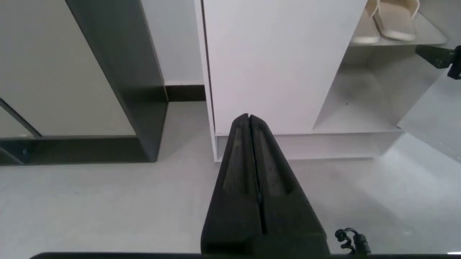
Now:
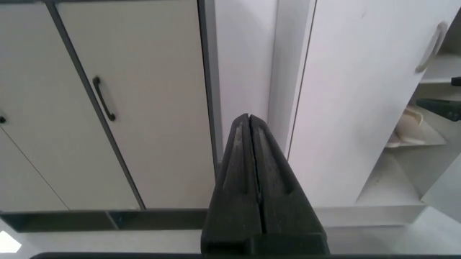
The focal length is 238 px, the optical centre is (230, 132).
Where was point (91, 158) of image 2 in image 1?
out of view
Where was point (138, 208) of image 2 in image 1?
[31, 135]
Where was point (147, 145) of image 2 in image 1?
out of view
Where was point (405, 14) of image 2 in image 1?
out of view
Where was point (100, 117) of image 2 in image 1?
out of view
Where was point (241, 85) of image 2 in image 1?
out of view
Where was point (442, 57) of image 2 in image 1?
out of view
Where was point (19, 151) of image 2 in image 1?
out of view
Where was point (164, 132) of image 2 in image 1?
out of view
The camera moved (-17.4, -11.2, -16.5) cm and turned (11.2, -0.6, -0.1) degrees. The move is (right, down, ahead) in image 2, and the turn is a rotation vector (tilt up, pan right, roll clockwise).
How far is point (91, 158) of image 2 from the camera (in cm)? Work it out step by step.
Match in image 1: out of view, so can't triangulate
Depth by eye: about 54.0 cm
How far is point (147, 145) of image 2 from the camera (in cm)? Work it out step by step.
Match in image 1: out of view, so can't triangulate
Depth by eye: about 51.4 cm
